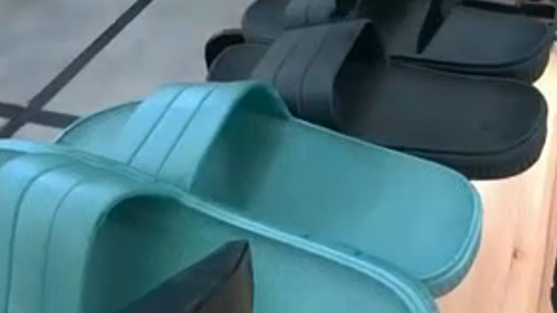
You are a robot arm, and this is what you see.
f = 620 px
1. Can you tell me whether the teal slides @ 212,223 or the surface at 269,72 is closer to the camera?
teal slides @ 212,223
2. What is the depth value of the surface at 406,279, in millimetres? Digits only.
267
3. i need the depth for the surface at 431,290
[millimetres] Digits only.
301
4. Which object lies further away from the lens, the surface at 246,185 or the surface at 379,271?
surface at 246,185
